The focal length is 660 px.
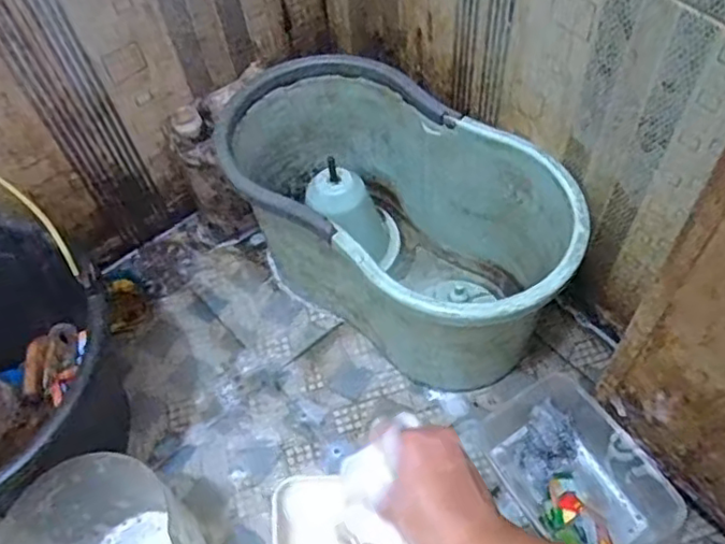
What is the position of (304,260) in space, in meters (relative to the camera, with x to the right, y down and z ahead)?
(-0.059, -0.012, 0.690)

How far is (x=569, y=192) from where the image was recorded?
0.587 meters

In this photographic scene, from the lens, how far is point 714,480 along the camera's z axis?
534 mm

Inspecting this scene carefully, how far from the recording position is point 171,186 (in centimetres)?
79.7

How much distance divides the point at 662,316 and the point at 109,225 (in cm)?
60.4

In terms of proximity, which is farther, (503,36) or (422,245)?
(422,245)

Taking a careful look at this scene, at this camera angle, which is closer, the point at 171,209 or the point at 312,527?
the point at 312,527

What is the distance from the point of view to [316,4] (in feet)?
2.524

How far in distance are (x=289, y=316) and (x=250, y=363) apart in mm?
69

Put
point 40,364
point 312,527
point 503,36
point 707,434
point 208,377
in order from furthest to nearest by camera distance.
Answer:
point 208,377
point 40,364
point 503,36
point 707,434
point 312,527

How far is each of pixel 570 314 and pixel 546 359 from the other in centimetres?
6.5

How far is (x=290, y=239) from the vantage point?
0.680 m

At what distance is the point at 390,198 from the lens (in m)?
0.831

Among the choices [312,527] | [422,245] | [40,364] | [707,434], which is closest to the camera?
[312,527]

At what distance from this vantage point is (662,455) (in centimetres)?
57.6

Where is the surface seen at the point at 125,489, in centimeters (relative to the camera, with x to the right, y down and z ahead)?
(-21.5, 19.7, 61.5)

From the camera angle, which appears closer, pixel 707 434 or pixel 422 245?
pixel 707 434

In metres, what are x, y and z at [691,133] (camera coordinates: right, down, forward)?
(0.242, -0.102, 0.474)

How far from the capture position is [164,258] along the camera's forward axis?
2.693 feet

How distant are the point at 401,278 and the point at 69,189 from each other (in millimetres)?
369

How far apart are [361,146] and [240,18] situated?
0.627 feet

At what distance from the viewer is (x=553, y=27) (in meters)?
0.520

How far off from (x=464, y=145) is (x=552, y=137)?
0.316 ft
